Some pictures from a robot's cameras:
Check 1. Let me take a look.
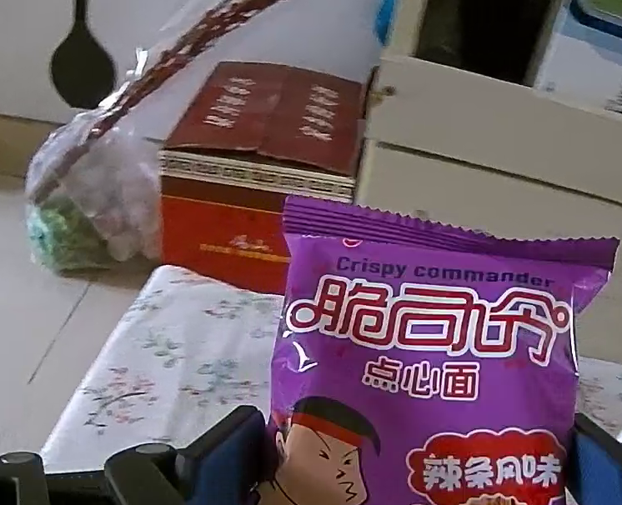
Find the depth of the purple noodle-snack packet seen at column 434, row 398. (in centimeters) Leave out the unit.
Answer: 12.3
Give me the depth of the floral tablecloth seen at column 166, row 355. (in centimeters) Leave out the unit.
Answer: 42.8
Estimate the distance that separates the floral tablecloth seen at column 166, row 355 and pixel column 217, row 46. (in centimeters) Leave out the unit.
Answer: 52.9
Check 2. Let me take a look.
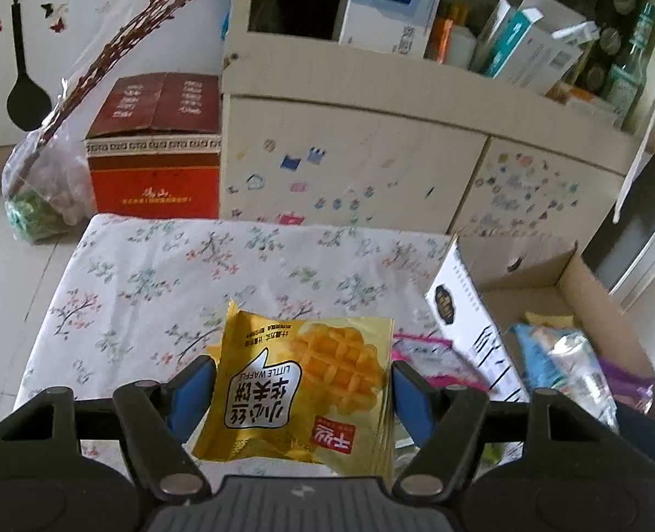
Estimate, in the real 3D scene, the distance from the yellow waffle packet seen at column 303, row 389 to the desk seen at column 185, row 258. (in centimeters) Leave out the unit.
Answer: 28.7
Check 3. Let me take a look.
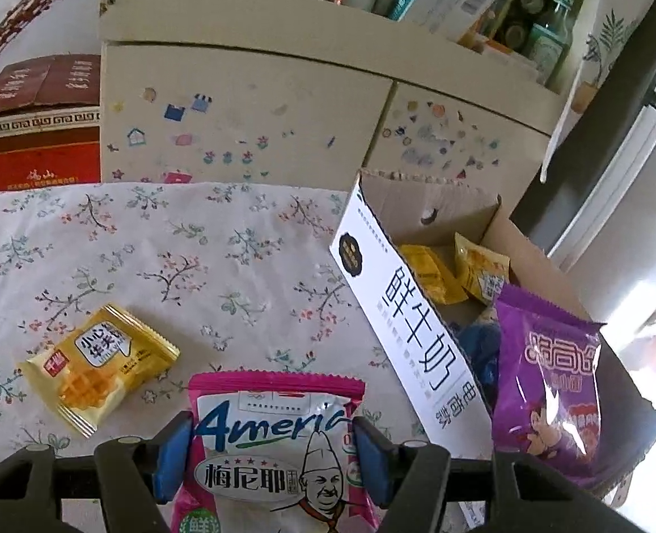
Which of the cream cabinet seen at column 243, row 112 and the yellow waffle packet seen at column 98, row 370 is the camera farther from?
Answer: cream cabinet
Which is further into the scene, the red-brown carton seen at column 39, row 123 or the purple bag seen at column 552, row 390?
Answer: red-brown carton
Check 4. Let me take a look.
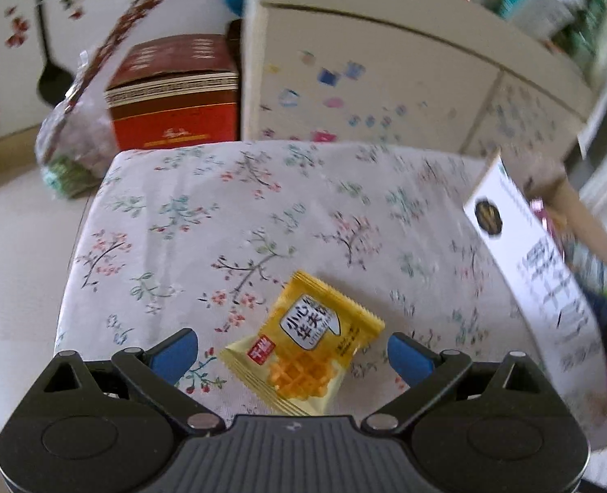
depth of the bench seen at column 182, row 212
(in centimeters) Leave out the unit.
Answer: 23.2
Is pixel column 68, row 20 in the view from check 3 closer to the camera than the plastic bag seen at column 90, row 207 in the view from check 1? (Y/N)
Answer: Y
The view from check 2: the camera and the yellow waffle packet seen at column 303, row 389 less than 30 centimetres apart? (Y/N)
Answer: Y
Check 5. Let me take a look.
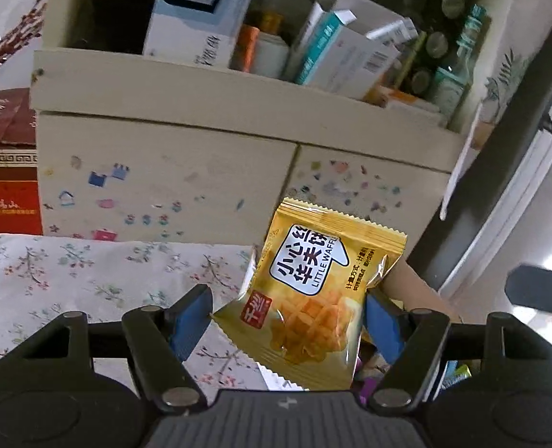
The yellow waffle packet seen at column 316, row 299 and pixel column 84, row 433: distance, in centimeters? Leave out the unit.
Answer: 10.4
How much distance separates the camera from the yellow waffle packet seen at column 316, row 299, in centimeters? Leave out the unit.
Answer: 14.0
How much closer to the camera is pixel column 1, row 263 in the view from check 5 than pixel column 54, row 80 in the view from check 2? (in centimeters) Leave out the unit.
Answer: 39.4
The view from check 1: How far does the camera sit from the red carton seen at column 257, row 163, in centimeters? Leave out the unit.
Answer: 63.5
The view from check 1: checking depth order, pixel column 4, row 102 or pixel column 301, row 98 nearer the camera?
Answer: pixel column 301, row 98
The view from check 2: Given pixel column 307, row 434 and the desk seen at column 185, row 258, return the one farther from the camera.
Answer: desk seen at column 185, row 258
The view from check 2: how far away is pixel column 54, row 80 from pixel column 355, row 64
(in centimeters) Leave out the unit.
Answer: 74.8
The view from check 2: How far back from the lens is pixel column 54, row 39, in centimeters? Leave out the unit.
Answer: 61.7
